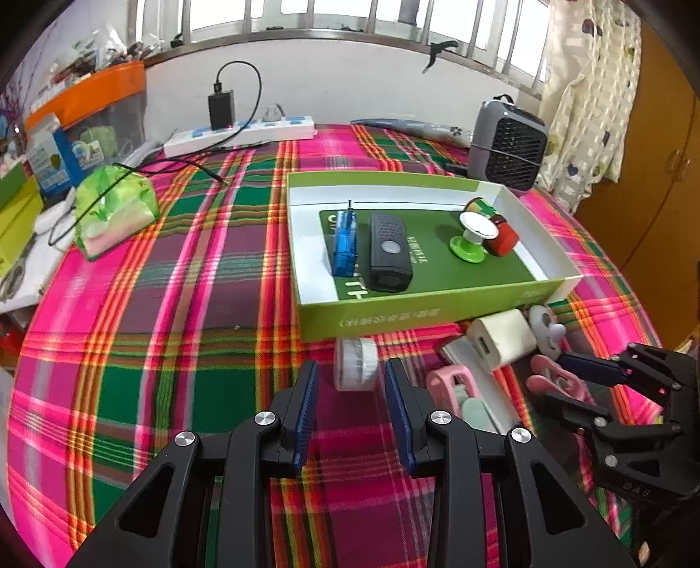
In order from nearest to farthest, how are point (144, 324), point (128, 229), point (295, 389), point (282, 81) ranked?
point (295, 389), point (144, 324), point (128, 229), point (282, 81)

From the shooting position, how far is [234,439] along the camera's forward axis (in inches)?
2.59

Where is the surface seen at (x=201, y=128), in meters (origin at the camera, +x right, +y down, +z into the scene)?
(-0.254, -0.291, 0.346)

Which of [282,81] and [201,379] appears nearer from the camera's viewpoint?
[201,379]

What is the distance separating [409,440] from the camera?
2.79 inches

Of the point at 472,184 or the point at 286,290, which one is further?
the point at 472,184

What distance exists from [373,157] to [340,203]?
0.502ft

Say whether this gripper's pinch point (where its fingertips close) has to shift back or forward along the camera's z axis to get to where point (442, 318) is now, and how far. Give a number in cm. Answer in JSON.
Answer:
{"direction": "forward", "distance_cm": 2.9}

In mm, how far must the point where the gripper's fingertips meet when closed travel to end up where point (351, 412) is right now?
24

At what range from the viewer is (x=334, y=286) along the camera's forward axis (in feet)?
0.580

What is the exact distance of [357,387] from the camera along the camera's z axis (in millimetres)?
123

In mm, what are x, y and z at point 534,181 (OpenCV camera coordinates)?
(267, -168, 295)

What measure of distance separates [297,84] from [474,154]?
433mm

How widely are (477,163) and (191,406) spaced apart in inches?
15.17

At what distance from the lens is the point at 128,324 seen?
141 millimetres

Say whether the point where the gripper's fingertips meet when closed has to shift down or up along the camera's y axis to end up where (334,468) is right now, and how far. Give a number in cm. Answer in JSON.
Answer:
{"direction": "down", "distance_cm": 4.6}

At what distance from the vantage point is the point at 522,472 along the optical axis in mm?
48

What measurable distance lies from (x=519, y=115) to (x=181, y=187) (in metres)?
0.425

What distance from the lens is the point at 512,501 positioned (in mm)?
45

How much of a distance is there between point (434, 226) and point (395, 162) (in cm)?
13.5

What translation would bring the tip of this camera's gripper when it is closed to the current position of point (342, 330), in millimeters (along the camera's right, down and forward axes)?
(-3, -17, 15)

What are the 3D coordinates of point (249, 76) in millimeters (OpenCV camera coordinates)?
(-217, -483, 412)

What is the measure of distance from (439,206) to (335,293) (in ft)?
0.534

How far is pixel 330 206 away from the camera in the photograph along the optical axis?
237 millimetres

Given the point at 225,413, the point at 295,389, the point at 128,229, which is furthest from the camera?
the point at 128,229

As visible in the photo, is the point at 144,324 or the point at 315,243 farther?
the point at 315,243

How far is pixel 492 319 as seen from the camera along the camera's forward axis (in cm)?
14.8
